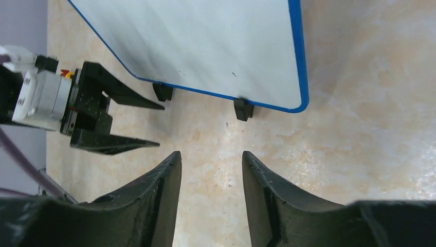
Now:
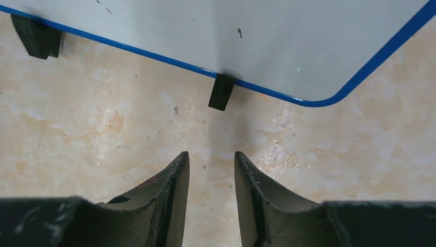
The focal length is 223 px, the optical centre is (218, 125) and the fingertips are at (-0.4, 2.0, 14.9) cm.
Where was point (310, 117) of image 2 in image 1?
[313, 122]
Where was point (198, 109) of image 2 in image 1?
[239, 123]
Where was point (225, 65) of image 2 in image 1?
[239, 93]
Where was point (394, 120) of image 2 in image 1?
[391, 119]
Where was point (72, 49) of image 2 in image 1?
[177, 95]
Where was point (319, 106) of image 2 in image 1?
[299, 111]
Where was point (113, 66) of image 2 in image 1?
[195, 102]
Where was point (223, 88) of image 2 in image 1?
[239, 105]
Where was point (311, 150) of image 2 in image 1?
[318, 148]
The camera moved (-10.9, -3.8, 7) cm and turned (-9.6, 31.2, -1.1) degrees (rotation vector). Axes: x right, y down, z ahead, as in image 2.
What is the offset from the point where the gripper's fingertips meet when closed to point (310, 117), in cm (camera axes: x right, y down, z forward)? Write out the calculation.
Match in image 1: (313, 122)
Lens distortion: small
With the camera's turn undone = (313, 122) rotated by (9.6, -31.2, 1.1) degrees = (187, 85)
Parallax in x = 187 − 310 = -123 px
Pixels from centre = 187 − 218 = -31 px
Depth = (focal length × move right − pixels from centre × move ahead) / parallax = (223 × (-10.9) − (-31) × 7) / (-123) = (-2430.7 − (-217)) / (-123) = -2213.7 / (-123) = 18.0 cm
Right of the camera = (x − centre x) × depth / focal length = (310 − 218) × 18.0 / 223 = 7.4 cm
Down from the camera = (y − centre y) × depth / focal length = (117 − 125) × 18.0 / 223 = -0.6 cm
From the fingertips = (right, down, depth) − fingertips = (7.4, -0.6, 18.0) − (-0.4, 2.0, 14.9) = (7.8, -2.6, 3.1) cm
Would closing now pinch that exact spot? no
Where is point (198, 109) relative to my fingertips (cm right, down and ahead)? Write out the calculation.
Match in image 1: (239, 123)
Lens distortion: small
With the camera's turn undone = (239, 123) rotated by (9.6, -31.2, 1.1) degrees = (109, 81)
Parallax in x = 109 − 198 = -89 px
Pixels from centre = 109 − 218 = -109 px
Depth = (focal length × move right − pixels from centre × move ahead) / parallax = (223 × (-10.9) − (-109) × 7) / (-89) = (-2430.7 − (-763)) / (-89) = -1667.7 / (-89) = 18.7 cm
Right of the camera = (x − centre x) × depth / focal length = (198 − 218) × 18.7 / 223 = -1.7 cm
Down from the camera = (y − centre y) × depth / focal length = (109 − 125) × 18.7 / 223 = -1.3 cm
From the fingertips = (right, down, depth) − fingertips = (-1.7, -1.3, 18.7) − (-0.4, 2.0, 14.9) = (-1.3, -3.3, 3.8) cm
Would closing now pinch that exact spot? no
